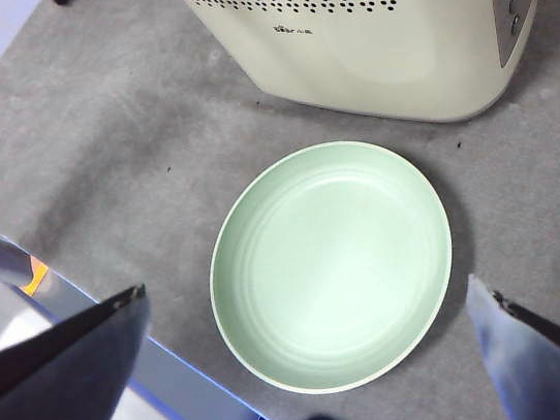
Q: Looking at the plate at (x=332, y=264), how wide is it in inches? Digits only.
A: 7.8
Q: What's the depth of the plate at (x=332, y=264) in this frame in inches? Digits only.
A: 14.9
